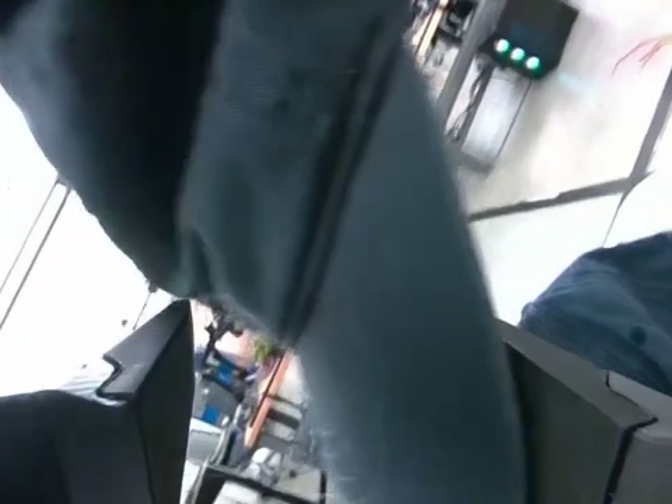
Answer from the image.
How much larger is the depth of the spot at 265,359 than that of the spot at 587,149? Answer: About 0.82 m.
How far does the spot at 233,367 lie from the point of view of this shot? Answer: About 3.36 m.
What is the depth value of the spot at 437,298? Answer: About 0.08 m.
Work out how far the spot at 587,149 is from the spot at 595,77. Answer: About 0.49 m.
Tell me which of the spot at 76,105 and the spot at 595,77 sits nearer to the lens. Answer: The spot at 76,105.
